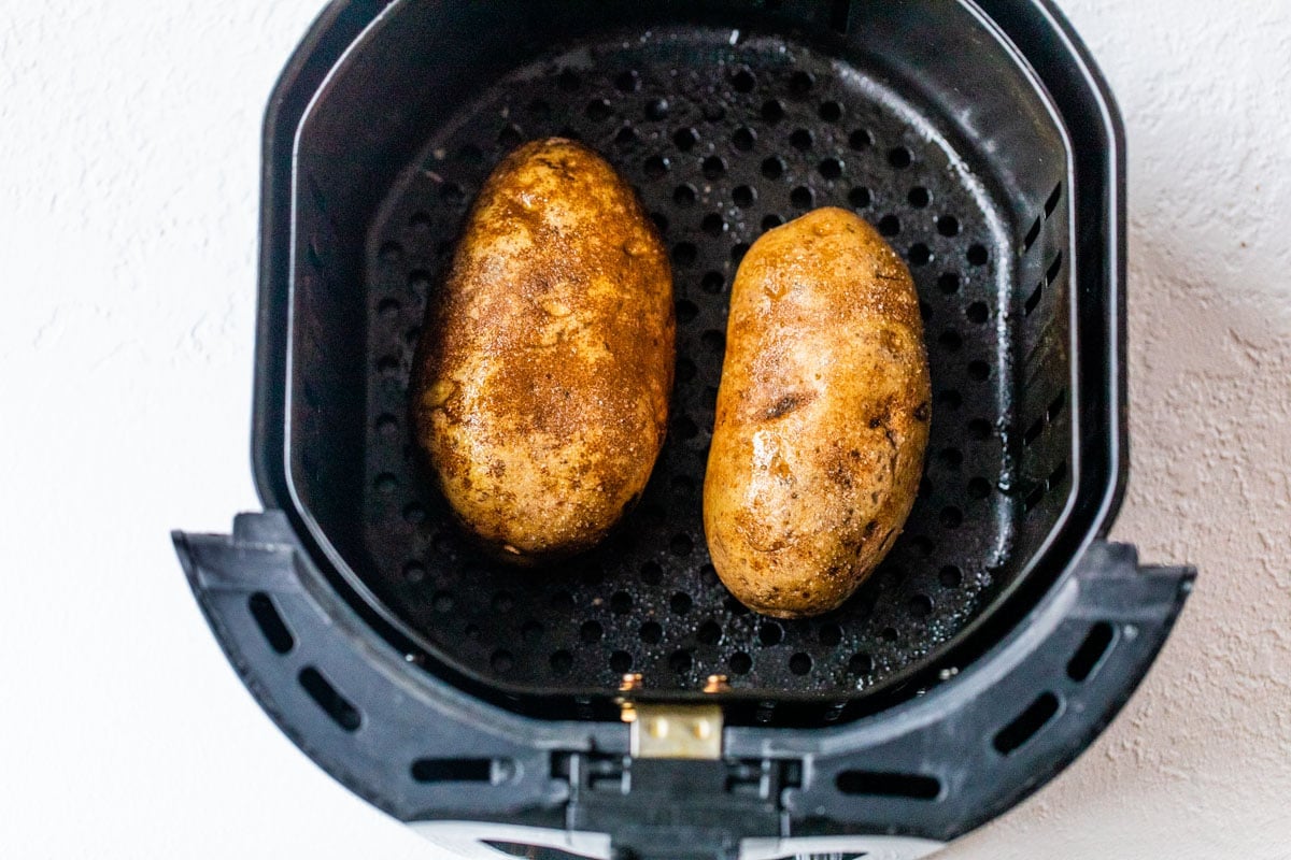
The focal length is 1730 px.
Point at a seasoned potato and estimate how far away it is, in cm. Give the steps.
Position in the image: (548, 355)
Edges: (528, 560), (570, 142)
Size in the image = √((570 − 528)² + (560 − 142)²) = 420 px
Physical size ≈ 11.5 cm
Distance from the camera = focal length × physical size ÷ size in the image = 1730 × 11.5 ÷ 420 = 47.4 cm
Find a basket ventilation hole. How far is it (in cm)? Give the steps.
Position in the image: (889, 784)
Edges: (834, 780), (940, 788)
Size in the image = √((940 − 834)² + (788 − 780)²) = 106 px
Physical size ≈ 2.6 cm
Distance from the camera = focal length × physical size ÷ size in the image = 1730 × 2.6 ÷ 106 = 42.4 cm
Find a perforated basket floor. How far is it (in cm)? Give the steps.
Position in the image: (706, 209)
Edges: (613, 684), (783, 44)
Size in the image = √((783 − 613)² + (684 − 44)²) = 662 px
Physical size ≈ 19.1 cm
Distance from the camera = focal length × physical size ÷ size in the image = 1730 × 19.1 ÷ 662 = 49.9 cm
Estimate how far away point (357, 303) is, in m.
0.494
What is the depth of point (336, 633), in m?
0.405
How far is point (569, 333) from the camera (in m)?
0.471
